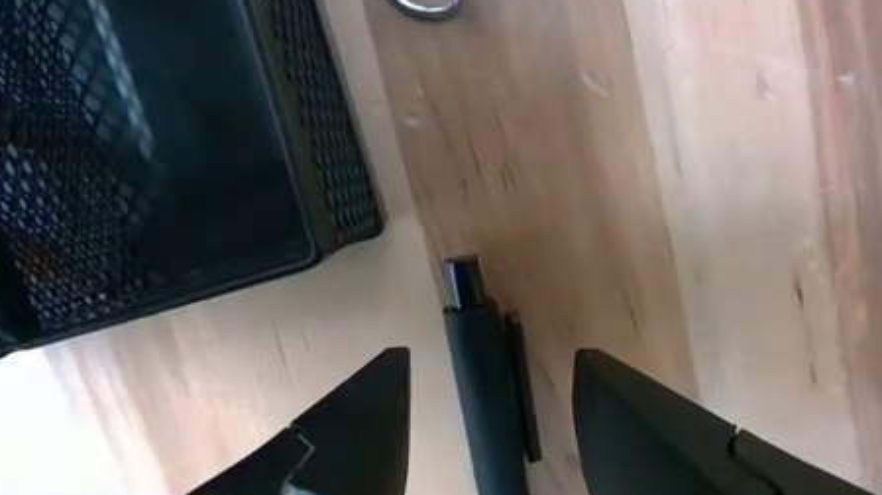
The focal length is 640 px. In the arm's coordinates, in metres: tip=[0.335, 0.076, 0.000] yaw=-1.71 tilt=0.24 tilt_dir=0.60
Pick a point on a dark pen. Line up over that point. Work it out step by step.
Dark pen: at (484, 332)
Spot straight below the gripper: (508, 368)
Error right in the image ~ -0.005 m
Error up in the image ~ 0.006 m
Image right, in the arm's axes = (cos(yaw), sin(yaw)) = (cos(-1.71), sin(-1.71)) = (-0.139, -0.990)
Image up, in the arm's axes = (-sin(yaw), cos(yaw)) = (0.990, -0.139)
Move = error right * image right + error up * image up = -0.005 * (-0.139, -0.990) + 0.006 * (0.990, -0.139) = (0.007, 0.004) m
Goal = tip + move = (0.335, 0.076) + (0.007, 0.004) = (0.342, 0.080) m
Length of the move = sqrt(0.007**2 + 0.004**2) = 0.008 m
Lined up to begin with (within 0.02 m)? 0.008 < 0.02, so yes
